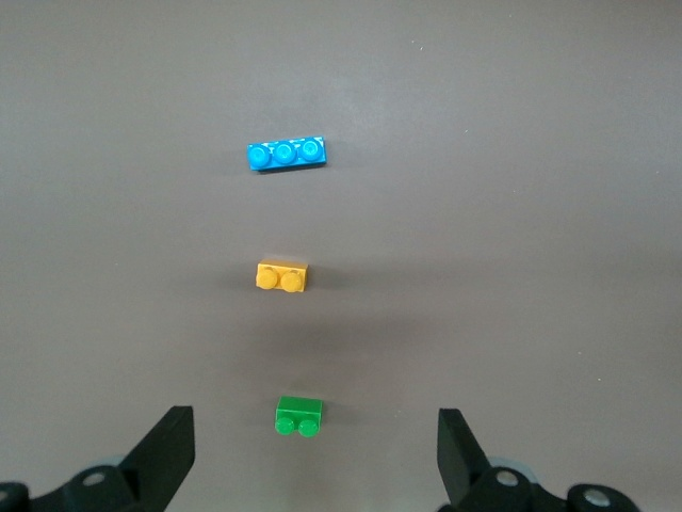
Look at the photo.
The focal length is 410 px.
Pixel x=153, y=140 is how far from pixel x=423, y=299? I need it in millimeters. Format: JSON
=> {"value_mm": 422}
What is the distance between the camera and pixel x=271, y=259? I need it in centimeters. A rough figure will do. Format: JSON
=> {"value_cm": 57}
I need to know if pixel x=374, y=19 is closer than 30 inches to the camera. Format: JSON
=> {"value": true}
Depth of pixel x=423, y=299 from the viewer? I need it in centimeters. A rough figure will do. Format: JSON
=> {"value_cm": 58}
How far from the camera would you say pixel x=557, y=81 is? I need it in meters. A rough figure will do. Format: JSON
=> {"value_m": 0.53}
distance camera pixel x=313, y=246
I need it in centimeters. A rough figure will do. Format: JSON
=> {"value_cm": 57}
